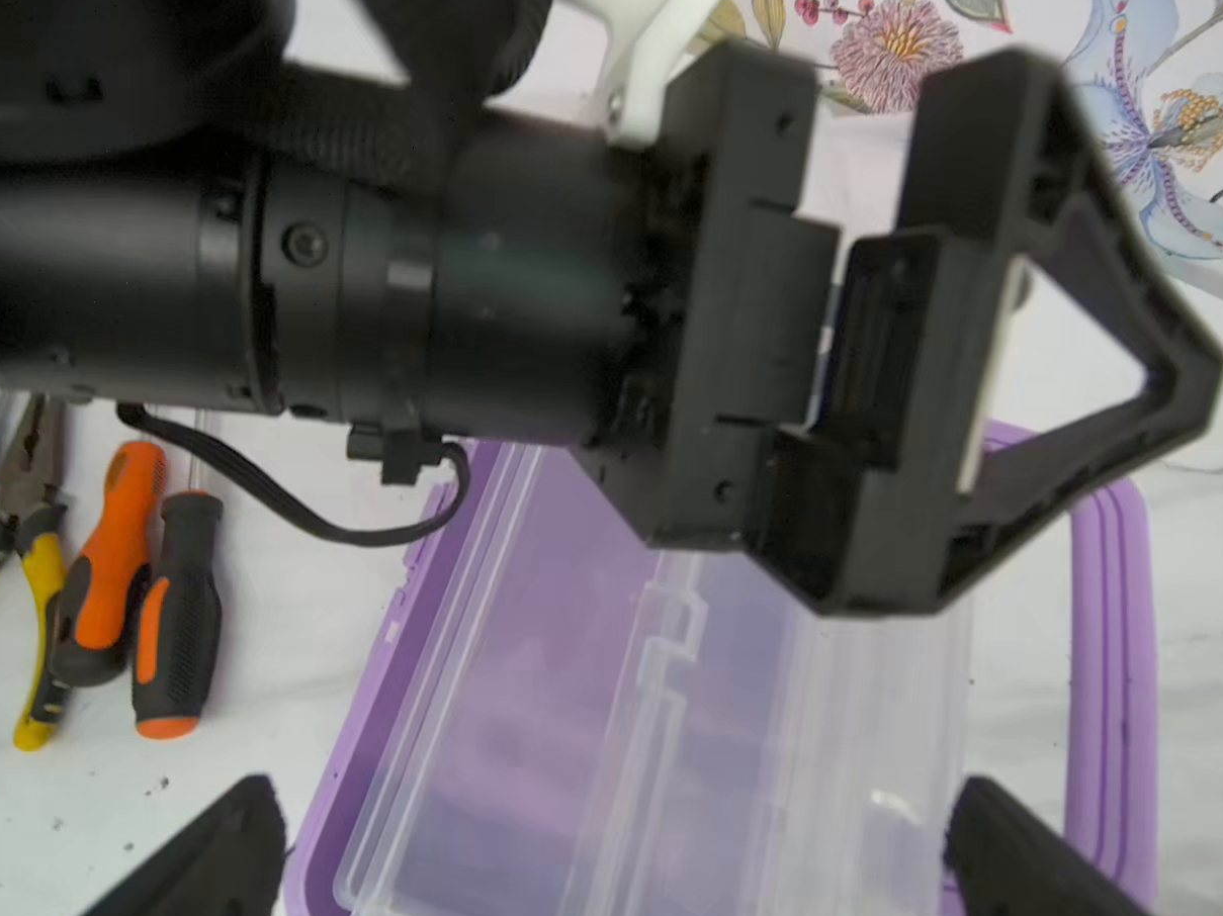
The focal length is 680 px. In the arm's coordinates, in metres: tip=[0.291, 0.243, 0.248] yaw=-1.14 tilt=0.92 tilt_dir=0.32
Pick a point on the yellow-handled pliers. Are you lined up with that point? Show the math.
Yellow-handled pliers: pixel (19, 521)
Going straight down, the gripper lands at: (531, 792)
Offset right in the picture: about -0.234 m
Offset up in the picture: about 0.106 m
Picture right, in the arm's axes = (cos(yaw), sin(yaw)) = (cos(-1.14), sin(-1.14)) = (0.418, -0.909)
Picture up, in the arm's axes = (-sin(yaw), cos(yaw)) = (0.909, 0.418)
Move = offset right * picture right + offset up * picture up = -0.234 * (0.418, -0.909) + 0.106 * (0.909, 0.418) = (-0.001, 0.257) m
Goal = tip + move = (0.291, 0.243) + (-0.001, 0.257) = (0.290, 0.500) m
Distance to move = sqrt((-0.001)^2 + 0.257^2) = 0.257 m
Lined up (within 0.02 m)? 0.257 >= 0.02, so no
